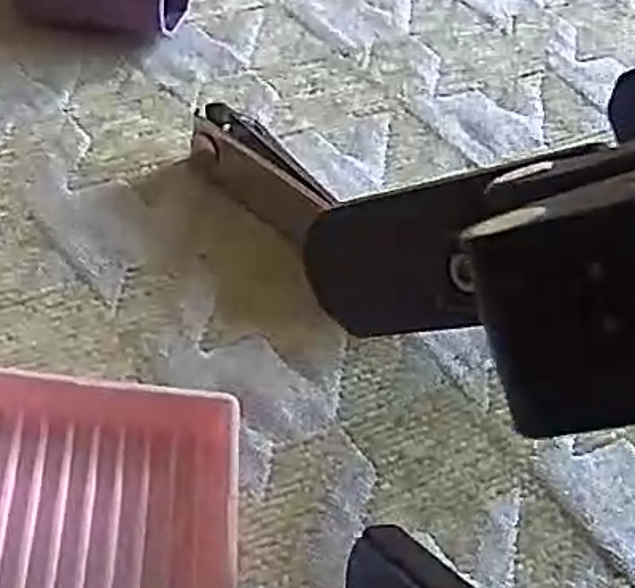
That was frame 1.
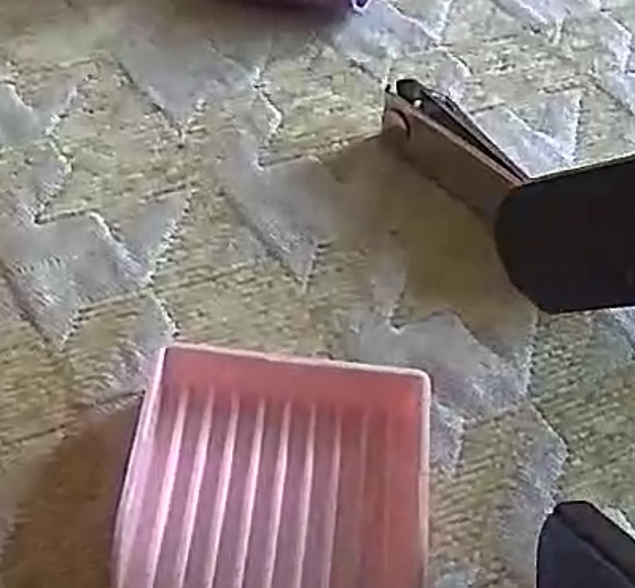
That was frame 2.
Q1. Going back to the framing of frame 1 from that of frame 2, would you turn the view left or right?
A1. Right.

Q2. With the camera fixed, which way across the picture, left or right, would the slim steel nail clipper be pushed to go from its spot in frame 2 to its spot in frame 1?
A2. Left.

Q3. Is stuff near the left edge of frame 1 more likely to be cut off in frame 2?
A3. No.

